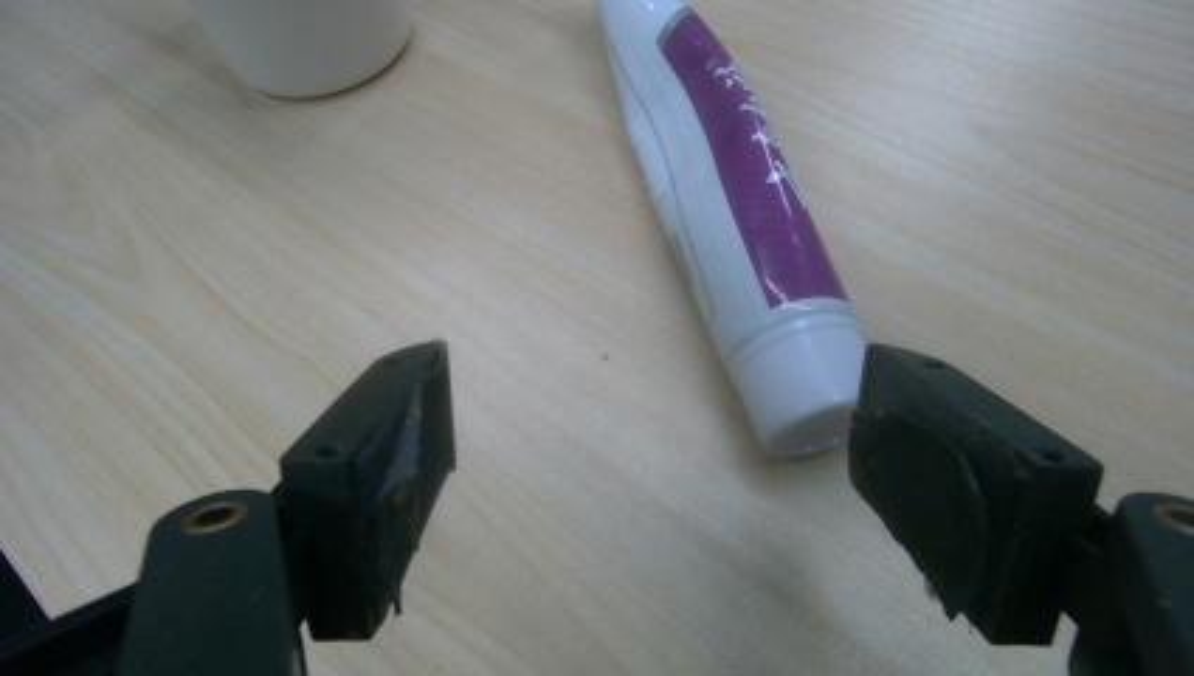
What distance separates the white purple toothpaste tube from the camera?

0.121 m, roughly.

